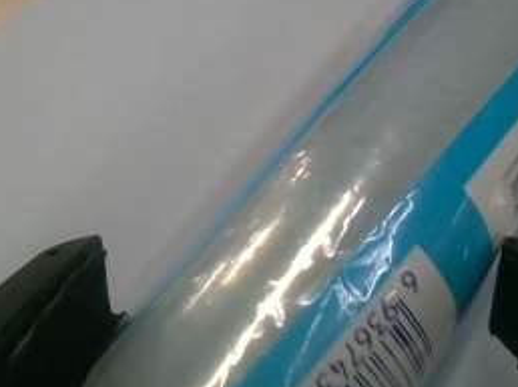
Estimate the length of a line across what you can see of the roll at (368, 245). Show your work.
True span ≈ 4.5 cm
Endpoints: (267, 169), (463, 316)
Span in the image = √((463 - 267)² + (316 - 169)²) = 245 px
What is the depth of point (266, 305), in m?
0.067
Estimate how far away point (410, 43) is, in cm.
8.8
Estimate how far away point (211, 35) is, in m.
0.193
